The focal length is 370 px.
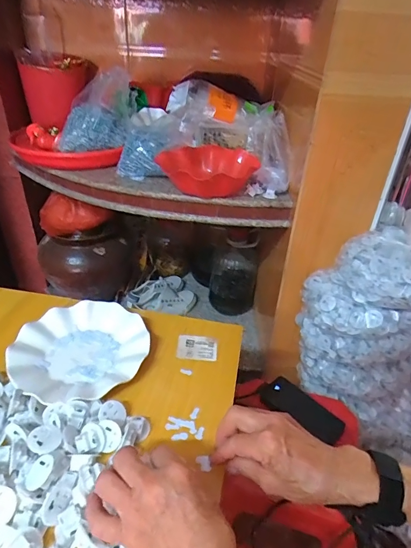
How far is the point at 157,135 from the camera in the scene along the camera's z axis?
0.92 metres

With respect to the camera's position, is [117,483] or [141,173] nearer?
[117,483]

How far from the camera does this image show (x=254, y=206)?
81.2 centimetres

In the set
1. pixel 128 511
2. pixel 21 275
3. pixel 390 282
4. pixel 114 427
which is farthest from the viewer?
pixel 21 275

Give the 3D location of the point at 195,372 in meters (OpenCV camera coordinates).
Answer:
(-0.014, 0.136, 0.507)

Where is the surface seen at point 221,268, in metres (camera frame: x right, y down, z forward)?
(0.054, -0.019, 1.234)

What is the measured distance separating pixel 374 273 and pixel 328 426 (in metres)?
0.31

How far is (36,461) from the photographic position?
1.205 feet

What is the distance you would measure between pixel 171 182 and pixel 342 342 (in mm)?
511

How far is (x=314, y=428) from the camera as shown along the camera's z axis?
0.71 meters

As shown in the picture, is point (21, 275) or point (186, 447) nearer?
point (186, 447)

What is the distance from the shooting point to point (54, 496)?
1.130 ft

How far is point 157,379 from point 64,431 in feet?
0.43

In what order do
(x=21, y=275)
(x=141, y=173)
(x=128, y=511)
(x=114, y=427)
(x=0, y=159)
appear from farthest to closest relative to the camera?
(x=21, y=275) > (x=0, y=159) > (x=141, y=173) > (x=114, y=427) > (x=128, y=511)

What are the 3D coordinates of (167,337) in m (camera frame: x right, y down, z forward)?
(-0.059, 0.098, 0.562)

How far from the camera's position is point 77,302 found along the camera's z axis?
0.60 m

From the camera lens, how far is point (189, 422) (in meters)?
0.44

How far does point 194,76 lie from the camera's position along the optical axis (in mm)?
992

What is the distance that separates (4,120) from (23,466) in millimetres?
1005

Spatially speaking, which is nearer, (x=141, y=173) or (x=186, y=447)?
(x=186, y=447)

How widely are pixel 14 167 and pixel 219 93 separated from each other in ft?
2.11

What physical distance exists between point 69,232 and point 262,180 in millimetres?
624

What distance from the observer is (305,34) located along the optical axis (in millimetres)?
1427
